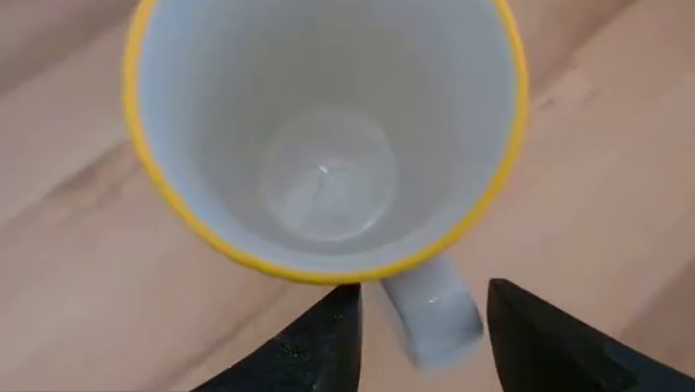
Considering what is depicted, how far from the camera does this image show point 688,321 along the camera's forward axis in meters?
0.199

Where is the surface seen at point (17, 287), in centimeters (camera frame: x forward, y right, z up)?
(18.8, -12.8, -3.6)

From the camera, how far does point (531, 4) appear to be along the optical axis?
0.218 metres

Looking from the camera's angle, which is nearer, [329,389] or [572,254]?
[329,389]

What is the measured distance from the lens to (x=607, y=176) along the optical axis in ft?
0.679

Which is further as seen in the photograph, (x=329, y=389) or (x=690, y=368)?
(x=690, y=368)

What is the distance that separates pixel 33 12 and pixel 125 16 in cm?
3.6

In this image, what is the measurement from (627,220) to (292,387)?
0.202 m

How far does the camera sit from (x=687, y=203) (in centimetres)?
20.7

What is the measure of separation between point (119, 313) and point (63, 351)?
2.5 cm

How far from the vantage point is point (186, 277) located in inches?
7.51

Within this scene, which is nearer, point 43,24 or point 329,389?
point 329,389

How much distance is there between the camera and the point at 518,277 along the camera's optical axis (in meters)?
0.198

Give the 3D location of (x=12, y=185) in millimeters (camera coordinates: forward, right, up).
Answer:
(193, -133, 4)

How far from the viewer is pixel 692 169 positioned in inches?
8.26

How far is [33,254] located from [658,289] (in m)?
0.271

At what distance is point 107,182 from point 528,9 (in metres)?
0.205

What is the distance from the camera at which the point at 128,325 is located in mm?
187

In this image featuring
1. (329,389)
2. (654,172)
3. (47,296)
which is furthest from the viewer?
(654,172)

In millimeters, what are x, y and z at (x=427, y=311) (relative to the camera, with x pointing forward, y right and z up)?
(101, 18, -26)

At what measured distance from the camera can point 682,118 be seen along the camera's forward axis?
0.214 meters

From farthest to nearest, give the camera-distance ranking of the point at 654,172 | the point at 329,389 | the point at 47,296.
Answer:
the point at 654,172, the point at 47,296, the point at 329,389

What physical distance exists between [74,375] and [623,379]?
0.197 m
